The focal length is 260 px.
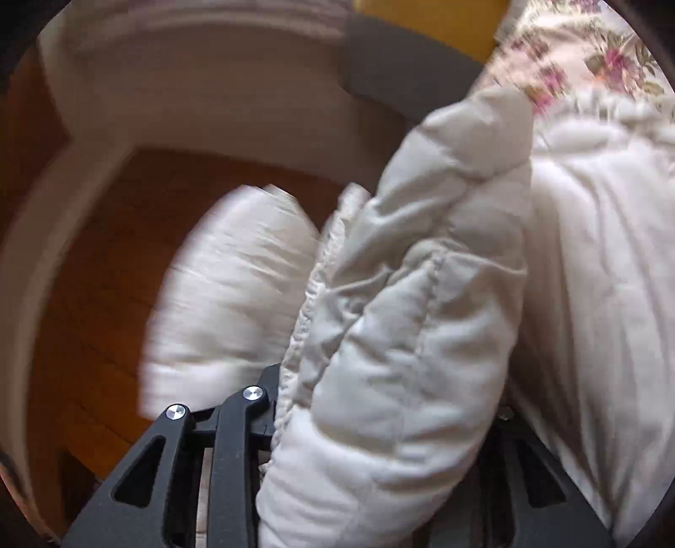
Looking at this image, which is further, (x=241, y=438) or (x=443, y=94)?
(x=443, y=94)

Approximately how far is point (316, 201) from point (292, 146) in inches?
16.22

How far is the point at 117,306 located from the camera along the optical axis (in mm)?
1109

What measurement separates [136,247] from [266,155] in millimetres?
1073

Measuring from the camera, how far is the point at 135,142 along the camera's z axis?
4.885ft

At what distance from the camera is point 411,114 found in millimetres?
898

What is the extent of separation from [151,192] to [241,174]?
2.224ft

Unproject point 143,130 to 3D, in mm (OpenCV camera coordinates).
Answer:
(-1600, -1263, 1393)

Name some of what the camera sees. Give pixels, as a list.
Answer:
- jacket [422, 295]

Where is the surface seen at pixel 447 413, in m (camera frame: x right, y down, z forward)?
(0.023, 0.027, 0.047)

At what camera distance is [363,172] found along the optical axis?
162.3 centimetres

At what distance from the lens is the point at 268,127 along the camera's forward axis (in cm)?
140.0

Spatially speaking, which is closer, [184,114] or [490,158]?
[490,158]

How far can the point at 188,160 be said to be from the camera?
1.53 m

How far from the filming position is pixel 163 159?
4.887 ft

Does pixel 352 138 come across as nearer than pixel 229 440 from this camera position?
No

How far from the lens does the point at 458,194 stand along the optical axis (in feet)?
0.18

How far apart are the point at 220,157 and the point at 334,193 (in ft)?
2.93
